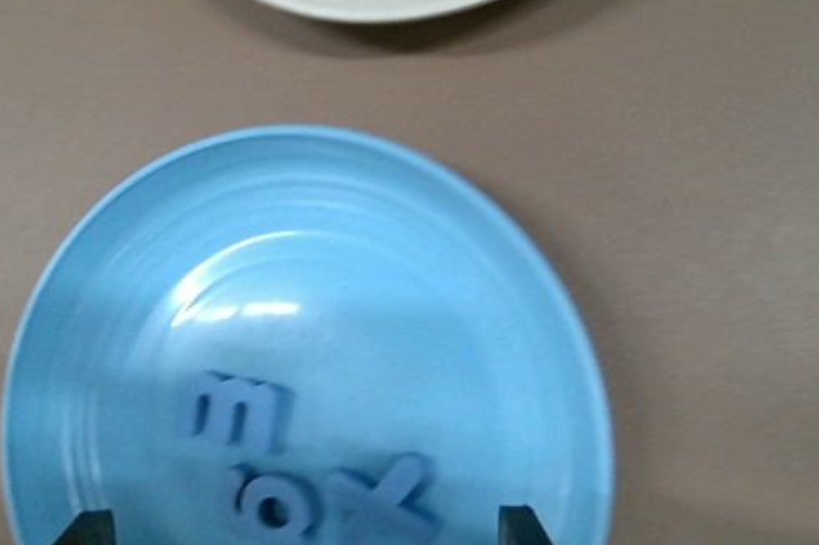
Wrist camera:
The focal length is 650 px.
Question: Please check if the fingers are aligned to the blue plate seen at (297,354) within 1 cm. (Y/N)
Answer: N.

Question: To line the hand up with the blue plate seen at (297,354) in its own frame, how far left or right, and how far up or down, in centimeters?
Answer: left by 0.7, then up by 2.7

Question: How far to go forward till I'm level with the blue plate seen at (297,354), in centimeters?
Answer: 6.6

